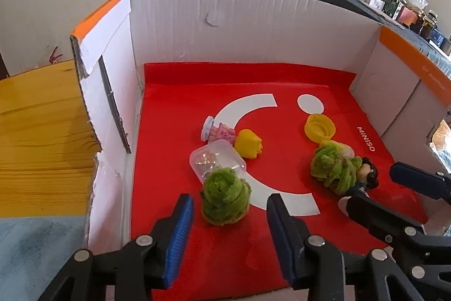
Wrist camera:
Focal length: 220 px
If the aim is to nudge the yellow cup so it ends up nearer the green fuzzy ball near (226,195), should the gripper contact the yellow cup on its left or right side from the camera's perspective?
right
In standard image coordinates, where y grows downward, which of the green fuzzy ball or the yellow cup has the larger y value?
the green fuzzy ball
After applying np.flipud to the image, which would appear lower, the green fuzzy ball or the yellow cup?
the yellow cup
Turn the picture a quarter turn counterclockwise: would the green fuzzy ball be above or below the yellow cup?
below
Does `assert z(the green fuzzy ball) <= z(the yellow cup)` pass, with z the distance along the camera's optical axis?
yes
Suppose someone insists the green fuzzy ball is not farther from the camera than the yellow cup. Are they wrong or right?
right
